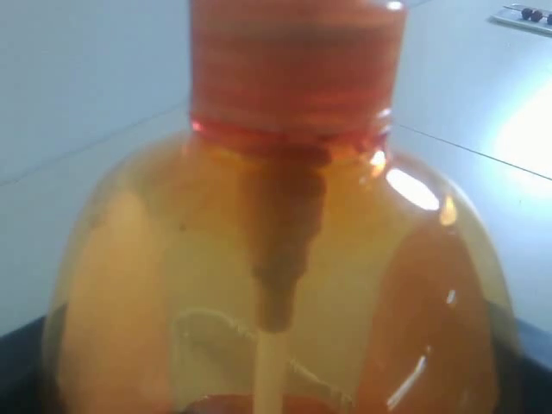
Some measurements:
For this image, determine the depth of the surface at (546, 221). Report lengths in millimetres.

The camera is 381 mm from the surface at (546, 221).

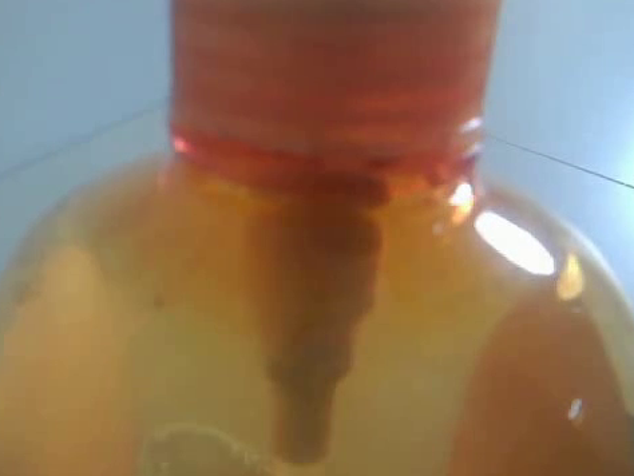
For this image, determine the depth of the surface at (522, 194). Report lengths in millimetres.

The camera is 454 mm from the surface at (522, 194).

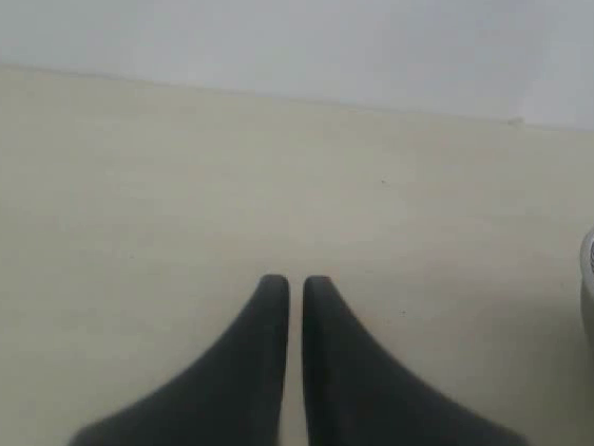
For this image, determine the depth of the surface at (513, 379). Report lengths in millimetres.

The camera is 349 mm from the surface at (513, 379).

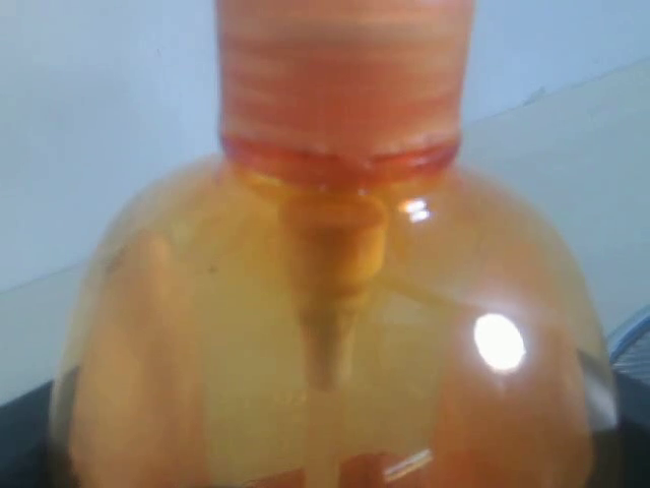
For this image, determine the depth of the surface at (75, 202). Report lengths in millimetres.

The camera is 506 mm from the surface at (75, 202).

